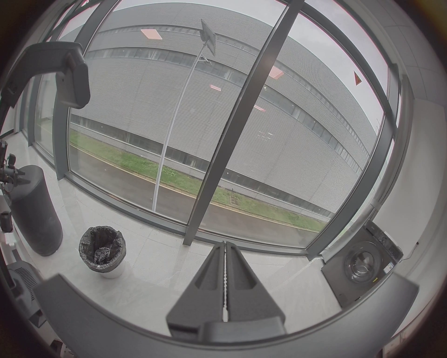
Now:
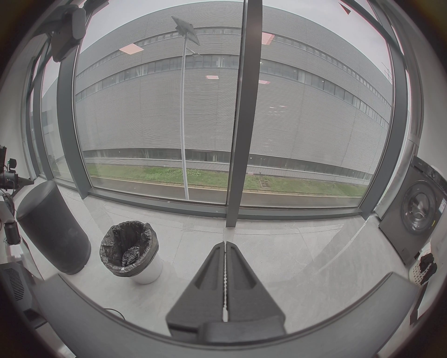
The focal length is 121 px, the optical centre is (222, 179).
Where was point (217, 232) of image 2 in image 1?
[174, 247]
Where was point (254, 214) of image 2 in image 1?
[209, 238]
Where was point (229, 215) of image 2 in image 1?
[187, 234]
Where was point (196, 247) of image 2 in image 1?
[154, 256]
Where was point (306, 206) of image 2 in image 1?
[256, 240]
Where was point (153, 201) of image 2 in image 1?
[124, 205]
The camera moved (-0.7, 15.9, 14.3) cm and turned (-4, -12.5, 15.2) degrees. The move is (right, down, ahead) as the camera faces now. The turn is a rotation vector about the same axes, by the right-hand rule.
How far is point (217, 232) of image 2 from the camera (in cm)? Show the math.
In image 1: (174, 247)
Lens distortion: too large to triangulate
Depth by eye ≈ 72.2 cm
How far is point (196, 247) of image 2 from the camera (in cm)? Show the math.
In image 1: (154, 256)
Lens distortion: too large to triangulate
Depth by eye ≈ 62.4 cm
